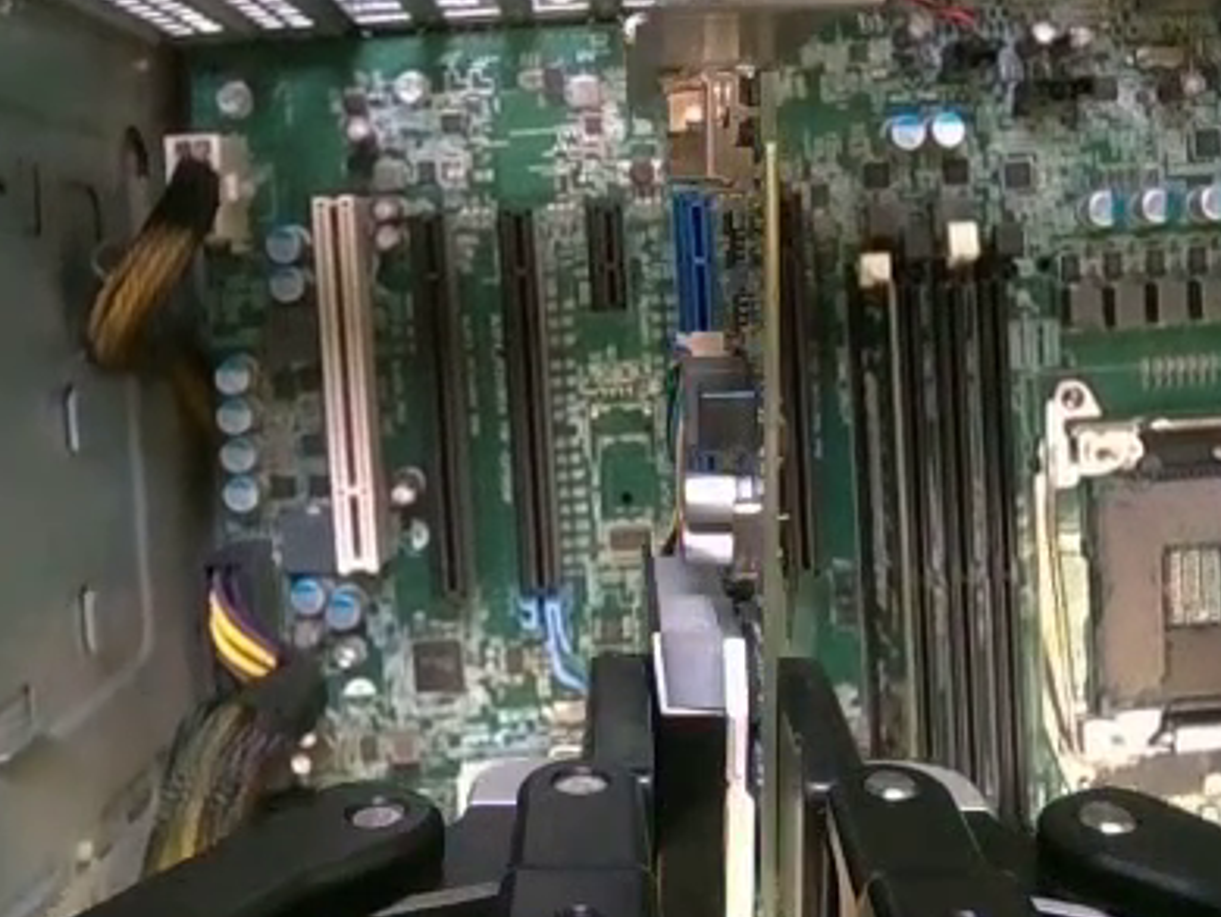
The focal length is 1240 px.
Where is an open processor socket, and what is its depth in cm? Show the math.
Location: (1197, 589)
Endpoints: (1186, 417), (1205, 751)
Span in the image = sqrt((1205 - 1186)**2 + (751 - 417)**2) = 335 px
Actual span ~ 8.0 cm
Distance = focal length * actual span / span in the image = 1240 * 8.0 / 335 = 29.6 cm
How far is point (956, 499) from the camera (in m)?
0.290
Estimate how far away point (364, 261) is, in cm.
28.4
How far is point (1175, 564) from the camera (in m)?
0.293
